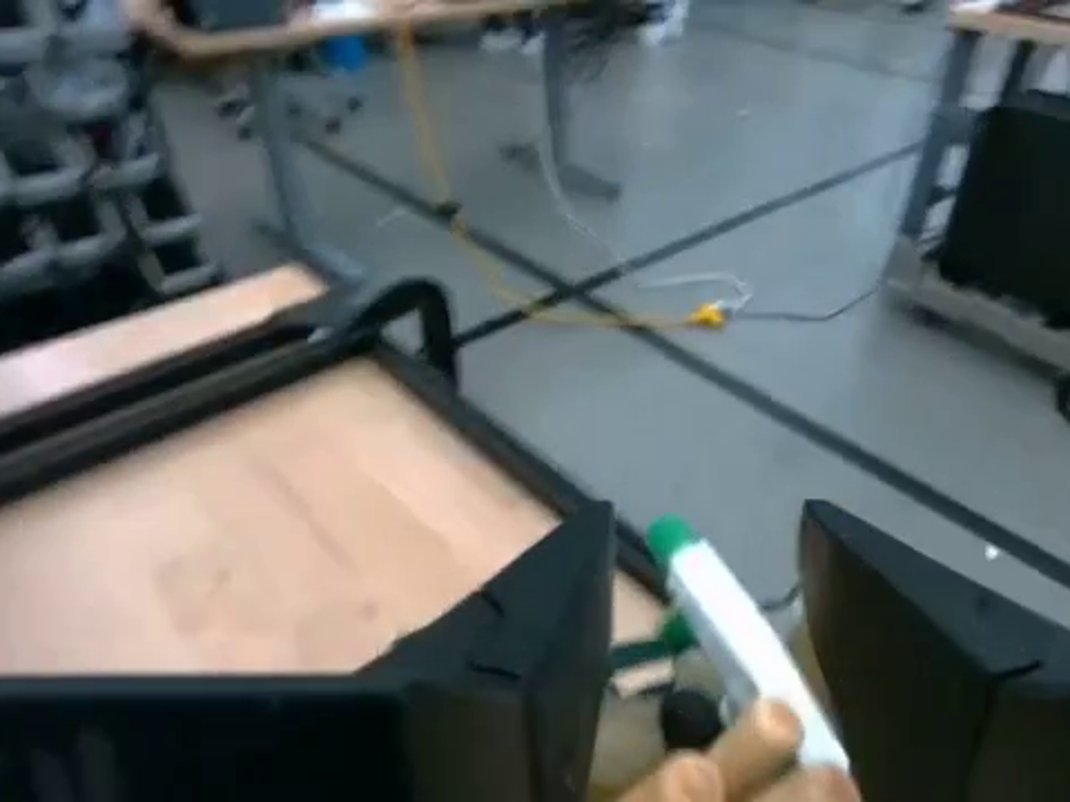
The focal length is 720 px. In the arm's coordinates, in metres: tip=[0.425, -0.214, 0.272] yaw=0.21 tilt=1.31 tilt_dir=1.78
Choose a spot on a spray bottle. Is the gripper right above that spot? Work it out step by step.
Spray bottle: pixel (730, 636)
Where the gripper would land: below the picture
Offset right in the picture ~ 0.020 m
Offset up in the picture ~ 0.062 m
Picture right, in the arm's axes = (cos(yaw), sin(yaw)) = (cos(0.21), sin(0.21)) = (0.978, 0.208)
Picture up, in the arm's axes = (-sin(yaw), cos(yaw)) = (-0.208, 0.978)
Move = offset right * picture right + offset up * picture up = 0.020 * (0.978, 0.208) + 0.062 * (-0.208, 0.978) = (0.007, 0.065) m
Goal = tip + move = (0.425, -0.214) + (0.007, 0.065) = (0.432, -0.149) m
Length of the move = sqrt(0.007**2 + 0.065**2) = 0.065 m
Lined up (within 0.02 m)? 0.065 >= 0.02, so no
